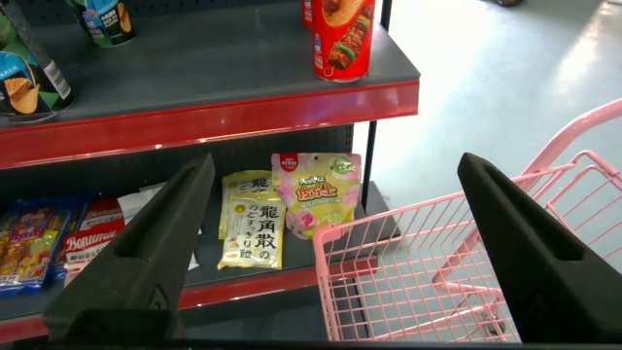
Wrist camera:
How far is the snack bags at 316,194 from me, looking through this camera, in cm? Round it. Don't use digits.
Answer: sixty-three centimetres
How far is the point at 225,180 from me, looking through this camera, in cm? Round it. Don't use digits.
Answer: eighty-one centimetres
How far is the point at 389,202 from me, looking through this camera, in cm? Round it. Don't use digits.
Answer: one hundred forty-nine centimetres
